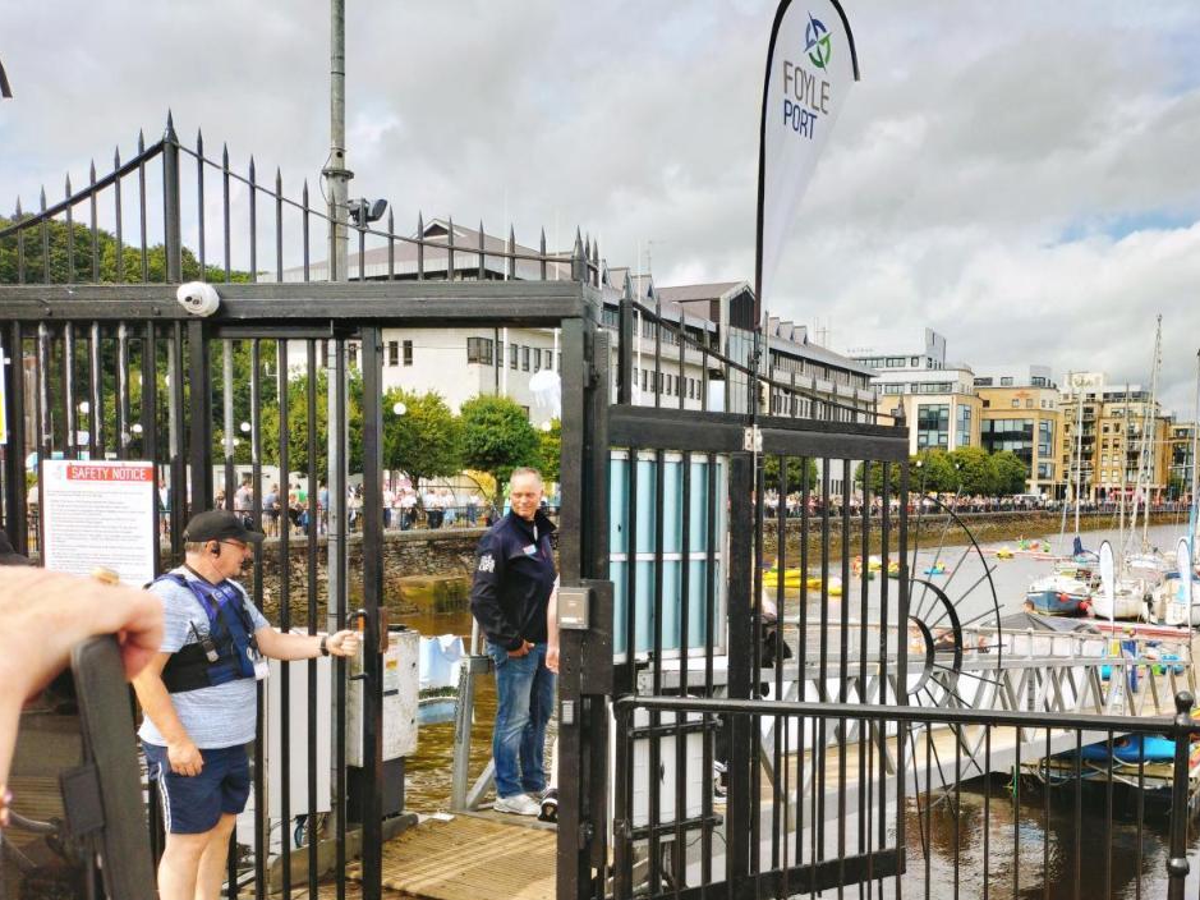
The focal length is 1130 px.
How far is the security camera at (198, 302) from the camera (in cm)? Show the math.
Opposite edges: (176, 299), (221, 299)
Actual span ≈ 19.3 cm
Span in pixels = 221 - 176 = 45 px
Distance = focal length * actual span / span in pixels = 1130 * 19.3 / 45 = 484.6 cm
